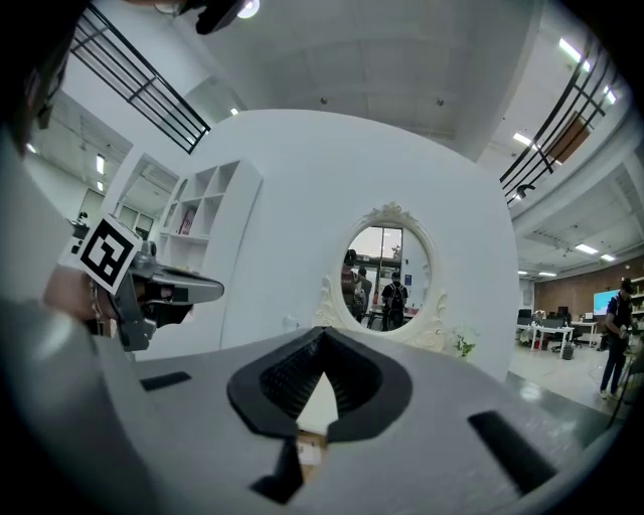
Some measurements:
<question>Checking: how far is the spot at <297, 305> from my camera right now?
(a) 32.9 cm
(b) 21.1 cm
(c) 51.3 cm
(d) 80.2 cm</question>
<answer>(d)</answer>
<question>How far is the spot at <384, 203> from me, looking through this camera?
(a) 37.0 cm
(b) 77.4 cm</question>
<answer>(b)</answer>
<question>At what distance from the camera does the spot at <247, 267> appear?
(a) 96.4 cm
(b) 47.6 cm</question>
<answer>(a)</answer>
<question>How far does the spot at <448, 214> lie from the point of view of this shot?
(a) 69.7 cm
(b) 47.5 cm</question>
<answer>(a)</answer>
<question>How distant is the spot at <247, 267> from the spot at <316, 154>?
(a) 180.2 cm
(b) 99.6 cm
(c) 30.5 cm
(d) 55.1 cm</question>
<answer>(b)</answer>
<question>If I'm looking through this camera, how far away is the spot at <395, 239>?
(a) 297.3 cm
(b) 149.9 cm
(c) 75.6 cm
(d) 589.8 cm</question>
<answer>(c)</answer>
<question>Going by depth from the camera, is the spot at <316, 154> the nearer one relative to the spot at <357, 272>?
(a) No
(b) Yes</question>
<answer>(a)</answer>
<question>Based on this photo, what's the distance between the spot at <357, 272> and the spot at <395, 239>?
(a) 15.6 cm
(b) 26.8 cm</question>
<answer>(b)</answer>
